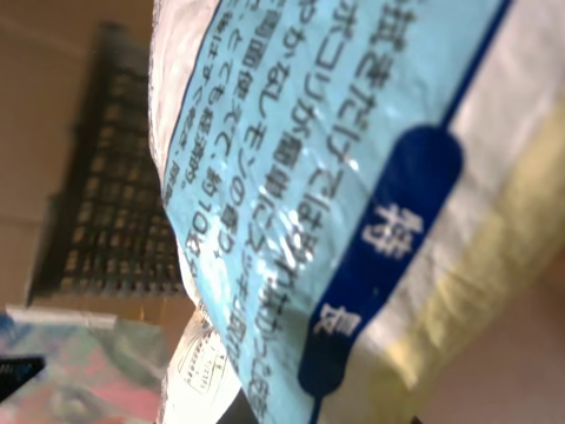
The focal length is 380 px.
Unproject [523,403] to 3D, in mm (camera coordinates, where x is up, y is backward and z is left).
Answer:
(-109, -209, -138)

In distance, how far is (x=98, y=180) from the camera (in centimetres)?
53.8

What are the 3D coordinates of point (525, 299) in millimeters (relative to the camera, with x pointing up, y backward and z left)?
(-53, -221, -146)

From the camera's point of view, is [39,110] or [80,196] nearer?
[80,196]

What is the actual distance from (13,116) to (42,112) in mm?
54

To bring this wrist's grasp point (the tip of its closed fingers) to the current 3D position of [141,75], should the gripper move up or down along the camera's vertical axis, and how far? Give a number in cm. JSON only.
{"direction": "up", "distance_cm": 22.1}

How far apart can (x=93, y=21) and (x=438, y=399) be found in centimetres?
94.0

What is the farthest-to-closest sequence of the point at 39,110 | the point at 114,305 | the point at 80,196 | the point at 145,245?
the point at 114,305 → the point at 39,110 → the point at 145,245 → the point at 80,196

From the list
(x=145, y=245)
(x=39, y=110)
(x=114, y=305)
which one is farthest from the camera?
(x=114, y=305)

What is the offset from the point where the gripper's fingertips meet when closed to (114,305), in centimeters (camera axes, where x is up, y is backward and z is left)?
(-20.6, -90.6, 43.3)

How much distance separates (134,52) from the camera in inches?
21.06

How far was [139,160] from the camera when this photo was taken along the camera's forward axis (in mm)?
556

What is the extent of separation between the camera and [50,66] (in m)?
0.826

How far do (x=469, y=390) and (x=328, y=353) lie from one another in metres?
0.230

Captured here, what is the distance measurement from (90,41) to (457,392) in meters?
0.932

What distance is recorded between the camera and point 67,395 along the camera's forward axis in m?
0.988

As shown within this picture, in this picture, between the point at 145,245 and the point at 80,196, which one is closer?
the point at 80,196

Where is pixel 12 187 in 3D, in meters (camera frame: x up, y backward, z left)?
(0.052, -0.849, 0.581)

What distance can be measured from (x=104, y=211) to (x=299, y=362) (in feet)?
1.805

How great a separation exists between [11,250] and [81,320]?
9.36 inches

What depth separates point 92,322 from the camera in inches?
38.95

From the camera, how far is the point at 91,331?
0.992 metres

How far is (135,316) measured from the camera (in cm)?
102.5

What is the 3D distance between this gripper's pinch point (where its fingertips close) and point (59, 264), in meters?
0.543

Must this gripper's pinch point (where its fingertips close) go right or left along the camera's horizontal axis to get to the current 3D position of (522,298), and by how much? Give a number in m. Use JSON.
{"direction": "right", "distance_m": 0.140}

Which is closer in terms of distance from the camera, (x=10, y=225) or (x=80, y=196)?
(x=80, y=196)

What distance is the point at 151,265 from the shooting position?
599 millimetres
